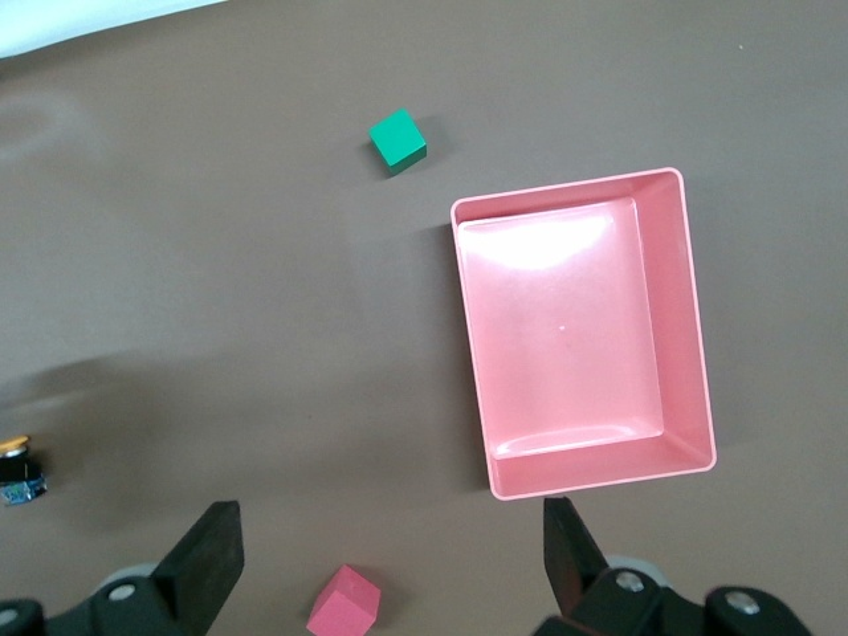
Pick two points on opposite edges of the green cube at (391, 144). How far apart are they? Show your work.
Actual span ≈ 5.5 cm
Edge pixels: (377, 154), (419, 128)
Apparent span = sqrt((419 - 377)^2 + (154 - 128)^2) = 49 px
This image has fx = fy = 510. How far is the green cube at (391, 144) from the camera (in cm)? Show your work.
Depth = focal length * actual span / apparent span = 510 * 5.5 / 49 = 57.2 cm
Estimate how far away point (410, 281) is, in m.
0.63
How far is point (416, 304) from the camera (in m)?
0.63
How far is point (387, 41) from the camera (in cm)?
61.0
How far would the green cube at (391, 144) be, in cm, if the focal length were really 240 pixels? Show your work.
Depth = focal length * actual span / apparent span = 240 * 5.5 / 49 = 26.9 cm
